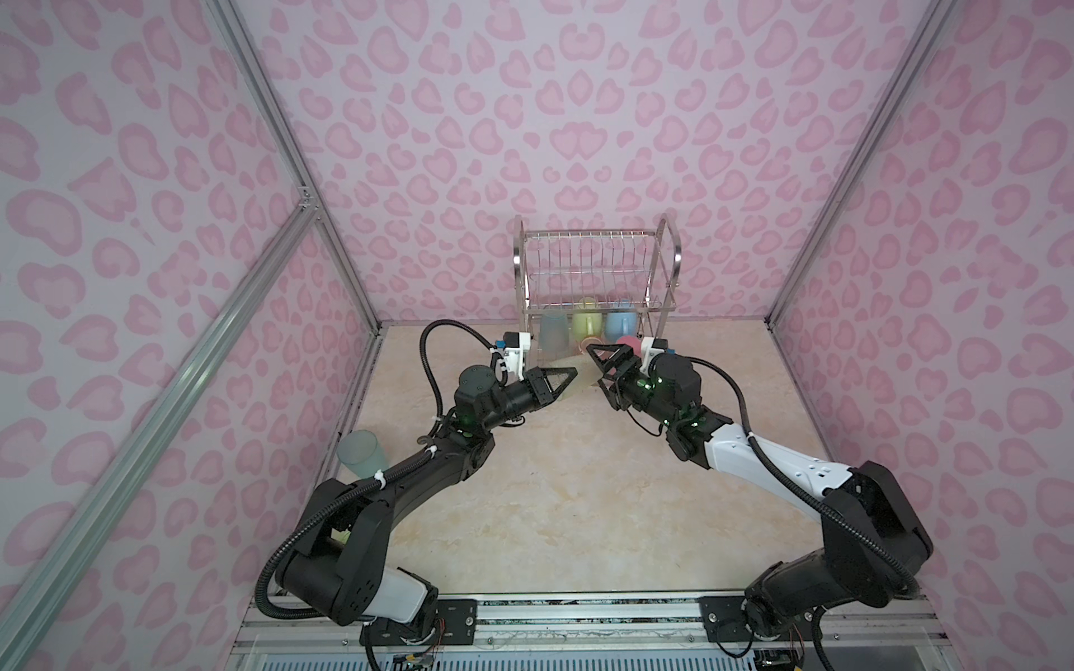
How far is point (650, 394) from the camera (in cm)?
71.8
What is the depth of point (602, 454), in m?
0.96
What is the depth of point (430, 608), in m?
0.66
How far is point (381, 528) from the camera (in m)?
0.44
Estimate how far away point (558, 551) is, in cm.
83.5
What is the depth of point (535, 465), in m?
0.95
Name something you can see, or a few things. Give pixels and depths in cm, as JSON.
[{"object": "aluminium base rail", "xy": [510, 622], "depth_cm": 75.9}]
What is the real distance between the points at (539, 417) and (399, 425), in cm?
34.2
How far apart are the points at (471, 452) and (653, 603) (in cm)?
46.7
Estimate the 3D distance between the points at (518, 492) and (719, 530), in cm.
42.2
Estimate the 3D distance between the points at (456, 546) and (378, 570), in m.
0.40
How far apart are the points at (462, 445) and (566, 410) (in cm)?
44.1
